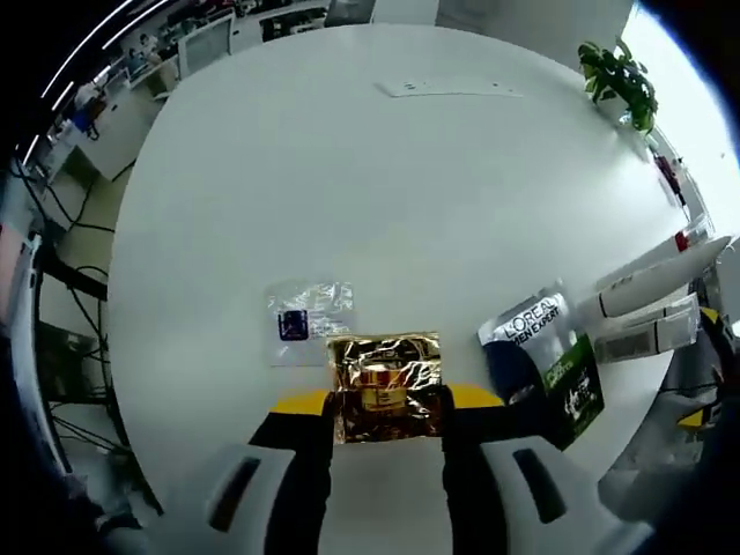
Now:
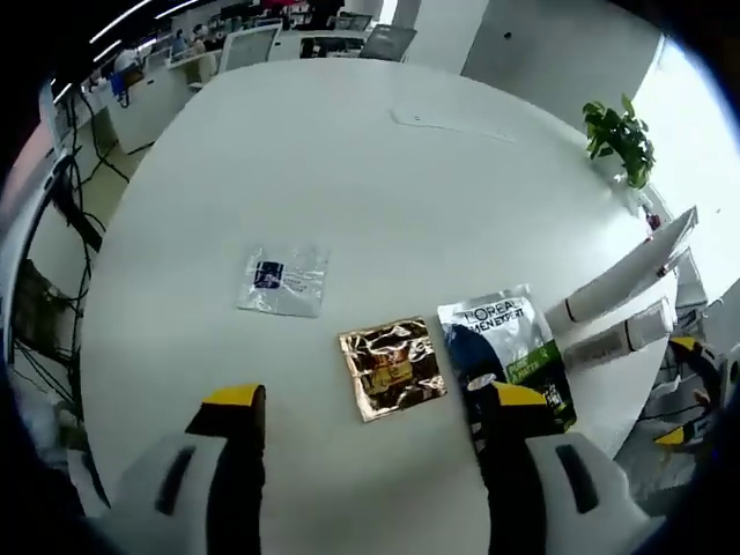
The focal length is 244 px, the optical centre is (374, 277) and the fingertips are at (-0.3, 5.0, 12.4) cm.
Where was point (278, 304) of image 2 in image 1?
[311, 354]
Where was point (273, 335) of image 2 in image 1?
[314, 386]
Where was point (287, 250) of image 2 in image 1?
[304, 290]
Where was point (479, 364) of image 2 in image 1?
[518, 378]
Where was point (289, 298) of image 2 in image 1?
[321, 347]
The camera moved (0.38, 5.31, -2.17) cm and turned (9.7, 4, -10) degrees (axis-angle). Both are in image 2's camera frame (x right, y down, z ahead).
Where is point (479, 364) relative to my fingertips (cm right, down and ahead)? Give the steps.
In image 1: (518, 378)
Lens distortion: too large to triangulate
Estimated depth ≈ 16.3 cm
Right of the camera ≈ 7.9 cm
Down from the camera ≈ 6.6 cm
From the fingertips = (right, down, depth) − fingertips = (7.9, 6.6, 16.3) − (-0.3, 5.0, 12.4) = (8.2, 1.6, 3.9) cm
Between the fingers? no
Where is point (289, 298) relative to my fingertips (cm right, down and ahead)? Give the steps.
In image 1: (321, 347)
Lens distortion: small
With the camera's turn undone = (321, 347) rotated by (-9.7, -4, 10) degrees = (283, 383)
Parallax in y = 383 − 298 = 85 px
Pixels from centre = 383 − 277 = 106 px
Depth = (focal length × move down − pixels from centre × move ahead) / parallax = (244 × 5.31 − 106 × (-2.17)) / 85 = (1295.64 − (-230.02)) / 85 = 1525.66 / 85 = 17.9 cm
Right of the camera ≈ -6.5 cm
Down from the camera ≈ 1.6 cm
From the fingertips = (right, down, depth) − fingertips = (-6.5, 1.6, 17.9) − (-0.3, 5.0, 12.4) = (-6.2, -3.4, 5.5) cm
Between the fingers? no
